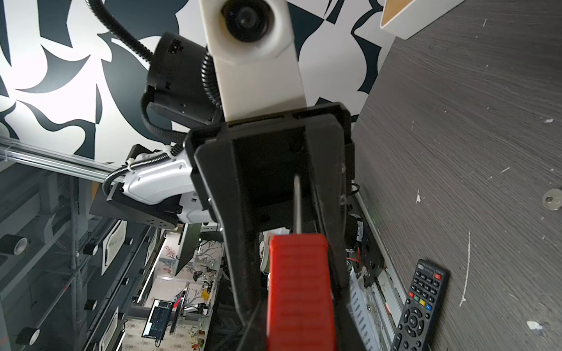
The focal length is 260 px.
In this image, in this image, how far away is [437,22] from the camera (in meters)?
0.427

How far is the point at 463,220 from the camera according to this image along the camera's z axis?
30.1 cm

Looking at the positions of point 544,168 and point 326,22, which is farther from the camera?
point 326,22

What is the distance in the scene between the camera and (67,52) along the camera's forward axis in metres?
0.621

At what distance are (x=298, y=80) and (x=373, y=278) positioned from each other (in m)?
0.389

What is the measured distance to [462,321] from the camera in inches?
10.86

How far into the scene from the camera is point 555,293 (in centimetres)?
20.4

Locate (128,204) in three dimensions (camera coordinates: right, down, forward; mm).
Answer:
(-228, 40, 421)

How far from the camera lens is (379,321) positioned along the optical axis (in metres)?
0.080

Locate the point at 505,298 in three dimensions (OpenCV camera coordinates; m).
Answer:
(0.217, 0.111, 0.240)

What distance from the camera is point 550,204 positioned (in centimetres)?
21.3

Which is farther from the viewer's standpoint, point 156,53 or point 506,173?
point 506,173

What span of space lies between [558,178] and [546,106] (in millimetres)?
71

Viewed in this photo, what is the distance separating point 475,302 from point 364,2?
60.1 cm

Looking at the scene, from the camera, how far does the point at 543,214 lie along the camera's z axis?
0.223 metres

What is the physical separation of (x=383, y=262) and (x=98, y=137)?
2.467ft
